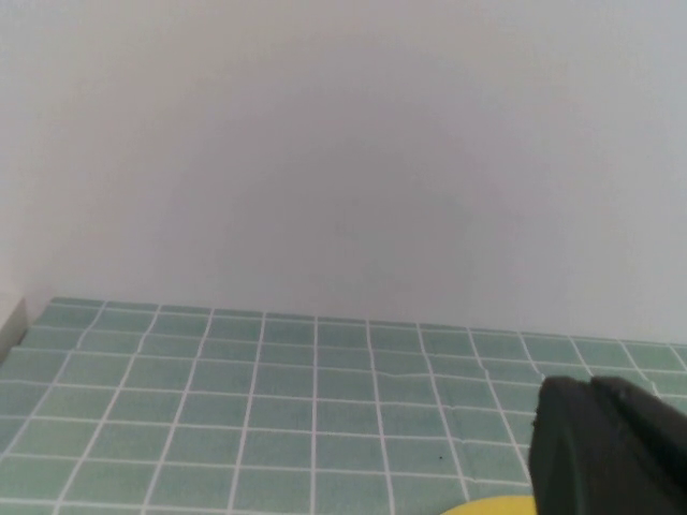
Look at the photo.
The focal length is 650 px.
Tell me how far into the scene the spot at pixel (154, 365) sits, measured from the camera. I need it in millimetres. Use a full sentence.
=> Relative to the camera, the spot at pixel (154, 365) sits at a depth of 529 mm.
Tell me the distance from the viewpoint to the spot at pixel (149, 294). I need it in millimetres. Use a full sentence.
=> The camera depth at the spot at pixel (149, 294) is 609 mm.
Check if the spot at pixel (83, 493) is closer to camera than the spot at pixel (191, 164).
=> Yes.
